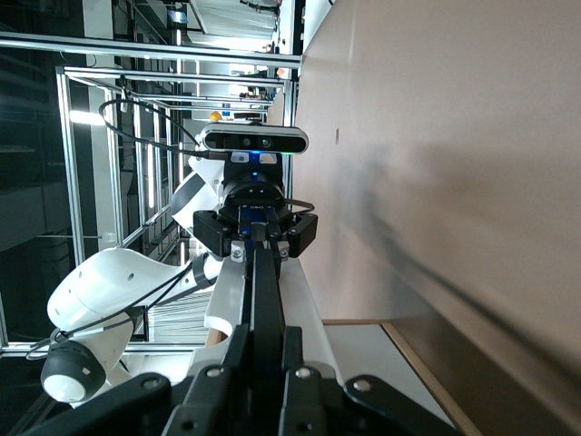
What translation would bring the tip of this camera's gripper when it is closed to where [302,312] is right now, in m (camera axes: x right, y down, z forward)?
(0.017, -0.003, 0.052)

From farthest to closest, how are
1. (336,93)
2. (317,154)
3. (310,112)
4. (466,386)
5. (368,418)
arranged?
(310,112) → (317,154) → (336,93) → (466,386) → (368,418)

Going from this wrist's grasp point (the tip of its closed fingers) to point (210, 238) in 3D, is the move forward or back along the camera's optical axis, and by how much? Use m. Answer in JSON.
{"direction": "forward", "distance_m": 0.129}

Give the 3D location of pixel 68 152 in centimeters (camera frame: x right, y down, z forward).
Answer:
(-121.4, -36.4, 188.5)

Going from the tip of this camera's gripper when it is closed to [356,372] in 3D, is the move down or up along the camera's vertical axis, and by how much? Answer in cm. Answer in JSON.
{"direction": "down", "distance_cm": 7.5}

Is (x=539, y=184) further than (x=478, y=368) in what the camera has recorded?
No

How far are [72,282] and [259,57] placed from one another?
3.383 ft

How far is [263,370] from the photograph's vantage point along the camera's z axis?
0.139 meters

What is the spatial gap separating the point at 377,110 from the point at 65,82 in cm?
199.2

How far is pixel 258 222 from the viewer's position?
274 millimetres

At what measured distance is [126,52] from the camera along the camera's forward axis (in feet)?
3.911

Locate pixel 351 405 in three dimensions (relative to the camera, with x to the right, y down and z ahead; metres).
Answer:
(0.018, 0.057, 0.106)

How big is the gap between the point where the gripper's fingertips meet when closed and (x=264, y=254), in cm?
6.8

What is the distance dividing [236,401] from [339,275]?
53.0 cm

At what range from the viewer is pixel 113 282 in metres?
0.524

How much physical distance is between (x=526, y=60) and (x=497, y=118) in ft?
0.117

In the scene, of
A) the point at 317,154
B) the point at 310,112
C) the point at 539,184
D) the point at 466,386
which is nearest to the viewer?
the point at 539,184

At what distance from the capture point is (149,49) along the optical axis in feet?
3.931

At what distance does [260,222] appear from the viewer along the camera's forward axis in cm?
27.9

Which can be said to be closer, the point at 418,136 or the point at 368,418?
the point at 368,418

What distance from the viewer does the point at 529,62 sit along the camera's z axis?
195mm

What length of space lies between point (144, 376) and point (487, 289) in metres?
0.212

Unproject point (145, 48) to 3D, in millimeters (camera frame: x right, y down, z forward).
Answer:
(-504, -586, 1194)

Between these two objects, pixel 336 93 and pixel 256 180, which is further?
pixel 336 93

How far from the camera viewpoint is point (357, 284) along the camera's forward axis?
0.534m

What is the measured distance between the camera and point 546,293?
0.594 ft

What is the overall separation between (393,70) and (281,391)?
1.254 ft
